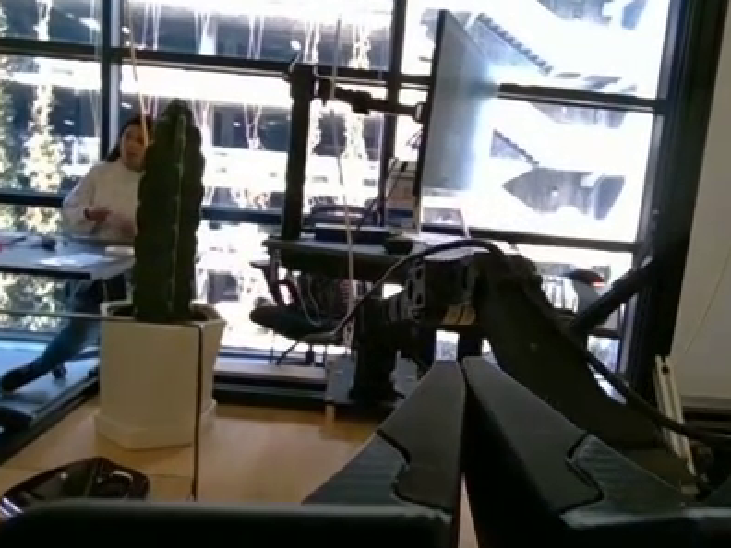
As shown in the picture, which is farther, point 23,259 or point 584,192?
point 584,192

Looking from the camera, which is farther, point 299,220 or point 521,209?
point 521,209

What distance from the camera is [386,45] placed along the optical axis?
9.514 feet

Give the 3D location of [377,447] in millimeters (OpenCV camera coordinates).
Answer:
(1, 20, 69)

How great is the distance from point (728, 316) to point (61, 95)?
346.5cm

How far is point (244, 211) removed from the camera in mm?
2971

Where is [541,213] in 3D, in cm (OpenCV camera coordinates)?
(93.1, -32.0, 311.5)

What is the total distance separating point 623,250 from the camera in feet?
10.207

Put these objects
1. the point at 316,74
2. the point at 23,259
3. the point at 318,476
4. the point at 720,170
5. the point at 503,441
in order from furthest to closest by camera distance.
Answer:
the point at 720,170 > the point at 23,259 > the point at 316,74 > the point at 318,476 > the point at 503,441

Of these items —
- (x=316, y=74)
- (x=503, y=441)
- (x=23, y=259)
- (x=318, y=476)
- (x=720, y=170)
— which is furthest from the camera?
(x=720, y=170)

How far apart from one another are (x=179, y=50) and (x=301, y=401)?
102.60 inches

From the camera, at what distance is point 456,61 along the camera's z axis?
53.02 inches

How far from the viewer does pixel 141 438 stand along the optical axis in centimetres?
63.1

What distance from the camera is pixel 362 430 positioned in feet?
2.431

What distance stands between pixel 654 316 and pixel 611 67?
259.8cm

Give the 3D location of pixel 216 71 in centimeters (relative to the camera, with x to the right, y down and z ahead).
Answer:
(-72.3, -99.0, 294.8)

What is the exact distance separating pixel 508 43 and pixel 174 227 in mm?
2739

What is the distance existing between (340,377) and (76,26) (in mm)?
2826

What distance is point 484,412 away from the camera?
7.8 centimetres

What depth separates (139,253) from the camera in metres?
0.637

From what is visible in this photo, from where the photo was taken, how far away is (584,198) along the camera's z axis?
121.83 inches

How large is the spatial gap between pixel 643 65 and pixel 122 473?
3.195 meters
